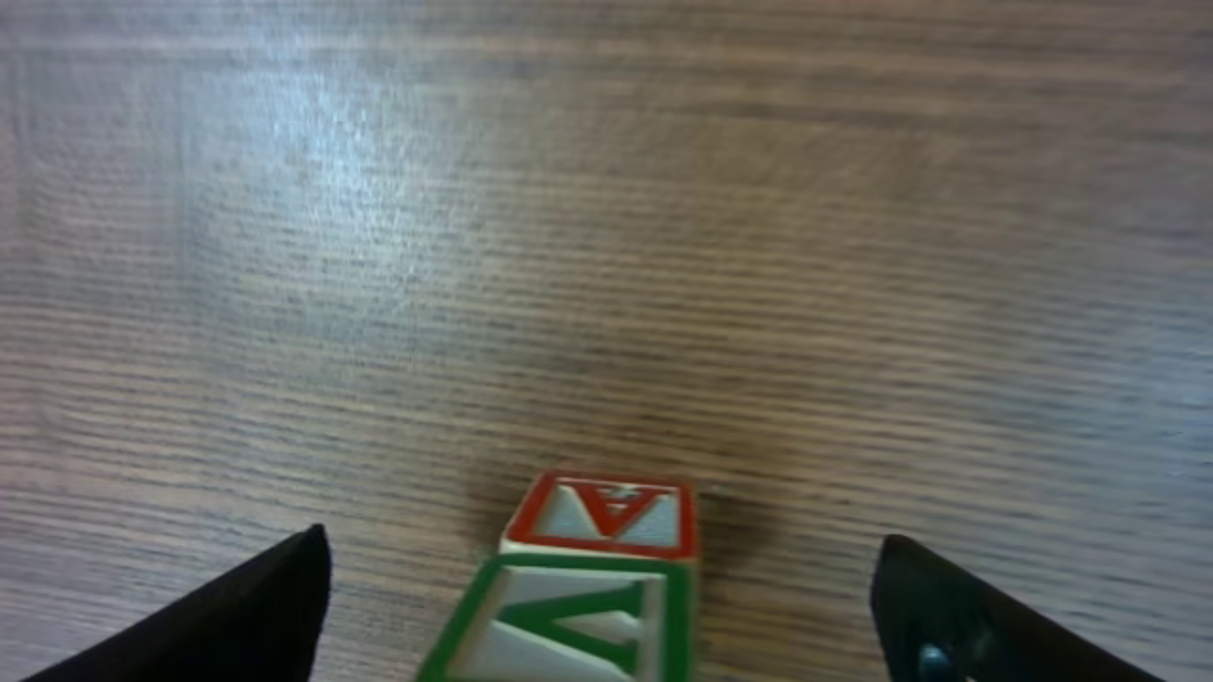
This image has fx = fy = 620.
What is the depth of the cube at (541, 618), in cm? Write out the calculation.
Real span ≈ 3.3 cm
Opposite edges: (452, 618), (692, 618)
Apparent span = 692 - 452 = 240 px
Depth = focal length · real span / apparent span = 620 · 3.3 / 240 = 8.5 cm
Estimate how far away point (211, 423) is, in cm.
13.1
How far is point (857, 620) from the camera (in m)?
0.118
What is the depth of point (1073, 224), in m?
0.103
